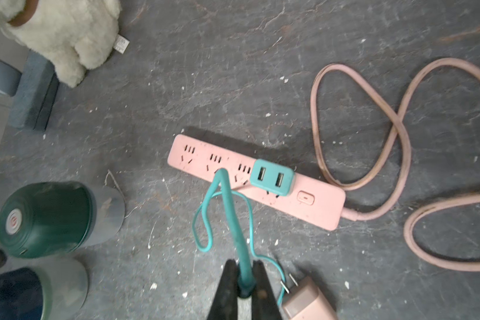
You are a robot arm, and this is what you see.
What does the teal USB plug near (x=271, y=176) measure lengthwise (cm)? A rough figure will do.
4
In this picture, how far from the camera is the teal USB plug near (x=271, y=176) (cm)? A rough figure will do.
19
